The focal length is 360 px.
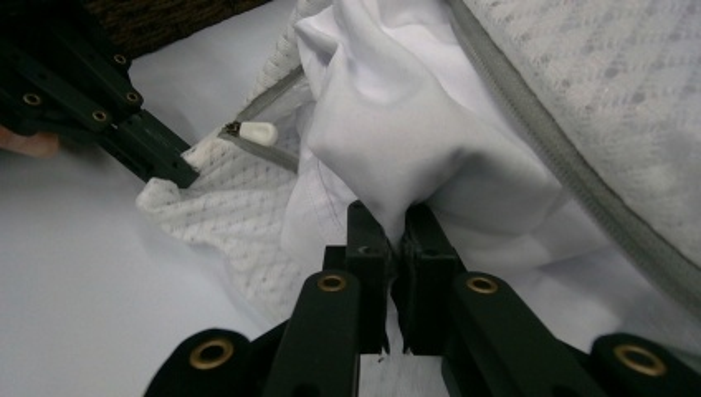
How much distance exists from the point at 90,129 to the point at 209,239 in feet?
0.23

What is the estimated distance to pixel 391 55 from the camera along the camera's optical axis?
90mm

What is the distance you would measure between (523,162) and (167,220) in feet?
0.51

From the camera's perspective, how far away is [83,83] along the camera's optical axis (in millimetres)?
165

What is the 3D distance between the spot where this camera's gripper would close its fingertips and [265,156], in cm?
8.5

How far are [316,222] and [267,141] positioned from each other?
69 millimetres

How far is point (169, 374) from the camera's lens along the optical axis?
5.2 cm

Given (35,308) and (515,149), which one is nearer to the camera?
(515,149)

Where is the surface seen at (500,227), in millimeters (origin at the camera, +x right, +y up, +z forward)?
(41, -8, 97)

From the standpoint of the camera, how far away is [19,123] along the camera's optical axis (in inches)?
5.64

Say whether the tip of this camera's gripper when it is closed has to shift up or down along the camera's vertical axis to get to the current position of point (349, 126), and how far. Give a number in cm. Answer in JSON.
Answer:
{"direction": "up", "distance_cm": 2.4}

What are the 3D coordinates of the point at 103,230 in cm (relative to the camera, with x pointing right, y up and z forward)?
(-12.8, -1.7, 18.5)

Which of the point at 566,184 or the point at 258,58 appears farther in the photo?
the point at 258,58

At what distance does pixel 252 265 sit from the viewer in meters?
0.16

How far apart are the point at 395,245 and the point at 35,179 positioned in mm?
231

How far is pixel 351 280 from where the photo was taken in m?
0.07

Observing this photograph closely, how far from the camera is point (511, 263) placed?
106mm

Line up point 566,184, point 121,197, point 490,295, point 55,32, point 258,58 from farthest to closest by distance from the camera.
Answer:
point 258,58 > point 121,197 > point 55,32 > point 566,184 > point 490,295

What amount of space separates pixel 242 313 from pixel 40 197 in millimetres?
145

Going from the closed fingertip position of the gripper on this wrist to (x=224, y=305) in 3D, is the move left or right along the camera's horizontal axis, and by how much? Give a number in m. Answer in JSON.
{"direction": "left", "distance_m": 0.064}

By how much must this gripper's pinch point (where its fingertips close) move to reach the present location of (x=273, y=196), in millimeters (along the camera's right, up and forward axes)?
(-47, 8, 70)

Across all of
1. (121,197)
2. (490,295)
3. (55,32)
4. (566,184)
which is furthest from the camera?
(121,197)

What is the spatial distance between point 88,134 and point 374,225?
14.3 centimetres

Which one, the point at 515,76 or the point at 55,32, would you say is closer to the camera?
the point at 515,76

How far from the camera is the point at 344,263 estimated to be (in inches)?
3.25

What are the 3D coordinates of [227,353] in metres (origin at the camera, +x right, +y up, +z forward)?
(-0.019, -0.024, 0.056)

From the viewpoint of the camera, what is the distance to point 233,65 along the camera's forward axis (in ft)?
0.88
